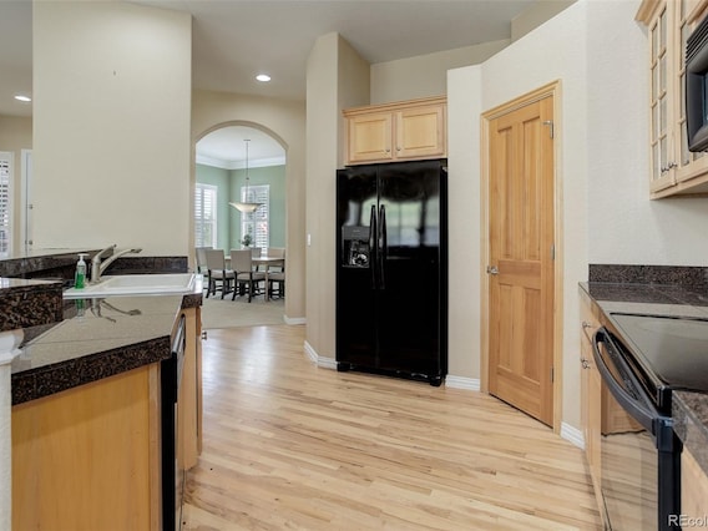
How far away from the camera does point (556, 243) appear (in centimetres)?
251

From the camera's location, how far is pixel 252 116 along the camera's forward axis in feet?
18.1

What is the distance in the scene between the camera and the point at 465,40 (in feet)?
13.0

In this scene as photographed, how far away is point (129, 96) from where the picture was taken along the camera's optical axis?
3205mm

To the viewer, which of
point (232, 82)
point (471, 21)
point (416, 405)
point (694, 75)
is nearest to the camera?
point (694, 75)

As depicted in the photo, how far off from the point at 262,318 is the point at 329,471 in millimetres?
4138

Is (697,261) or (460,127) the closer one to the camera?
(697,261)

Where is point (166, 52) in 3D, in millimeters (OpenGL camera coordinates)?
(-1461, 1653, -3321)

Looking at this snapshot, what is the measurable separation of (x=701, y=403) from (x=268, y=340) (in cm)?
443

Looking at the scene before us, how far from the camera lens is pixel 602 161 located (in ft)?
7.46

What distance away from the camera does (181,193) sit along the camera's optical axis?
132 inches

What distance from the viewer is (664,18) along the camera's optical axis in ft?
6.08

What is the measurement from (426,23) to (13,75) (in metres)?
4.67

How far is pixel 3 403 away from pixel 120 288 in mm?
1392

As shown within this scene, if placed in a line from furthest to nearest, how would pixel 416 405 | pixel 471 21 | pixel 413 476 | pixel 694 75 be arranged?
pixel 471 21, pixel 416 405, pixel 413 476, pixel 694 75

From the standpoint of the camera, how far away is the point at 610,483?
4.16 feet

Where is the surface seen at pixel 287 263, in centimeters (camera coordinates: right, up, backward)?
(-89, 2, -568)

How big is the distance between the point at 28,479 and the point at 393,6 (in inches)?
147

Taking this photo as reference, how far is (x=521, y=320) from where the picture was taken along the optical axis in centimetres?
280

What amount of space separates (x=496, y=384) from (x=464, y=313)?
0.55 m

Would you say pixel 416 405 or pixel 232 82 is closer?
pixel 416 405

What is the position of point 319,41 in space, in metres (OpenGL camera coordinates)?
(-0.32, 2.06, -3.94)

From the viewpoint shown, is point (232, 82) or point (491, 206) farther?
point (232, 82)
